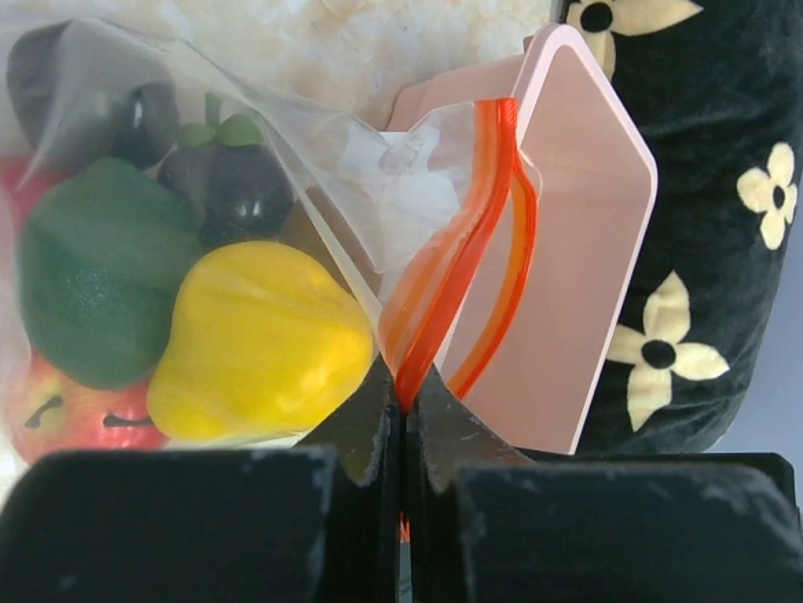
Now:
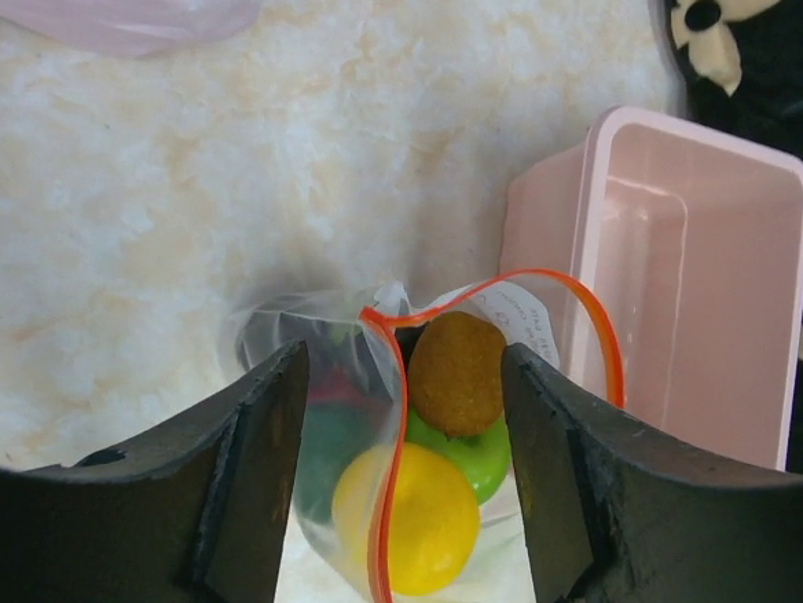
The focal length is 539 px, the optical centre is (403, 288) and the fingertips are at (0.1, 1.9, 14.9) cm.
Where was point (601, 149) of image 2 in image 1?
[544, 57]
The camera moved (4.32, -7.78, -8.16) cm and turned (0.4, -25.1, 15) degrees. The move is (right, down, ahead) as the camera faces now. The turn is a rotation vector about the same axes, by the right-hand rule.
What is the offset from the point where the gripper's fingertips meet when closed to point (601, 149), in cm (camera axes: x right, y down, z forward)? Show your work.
Match in image 1: (544, 57)
Lens distortion: small
With the camera's turn undone = (544, 57) rotated by (-0.4, 25.1, -15) degrees = (758, -59)
Disparity in y = -59 − 149 = -208 px
Pixels from centre = -59 − 288 = -347 px
Depth = (focal length × move down − pixels from centre × move ahead) ÷ disparity = (539 × (-7.78) − (-347) × (-8.16)) ÷ (-208) = (-4193.42 − 2831.52) ÷ (-208) = -7024.94 ÷ (-208) = 33.8 cm
Right of the camera = (x − centre x) × depth ÷ focal length = (601 − 403) × 33.8 ÷ 539 = 12.4 cm
Down from the camera = (y − centre y) × depth ÷ focal length = (149 − 288) × 33.8 ÷ 539 = -8.7 cm
From the fingertips = (right, down, depth) − fingertips = (12.4, -8.7, 33.8) − (0.1, 1.9, 14.9) = (12.3, -10.6, 18.9) cm
Between the fingers? no
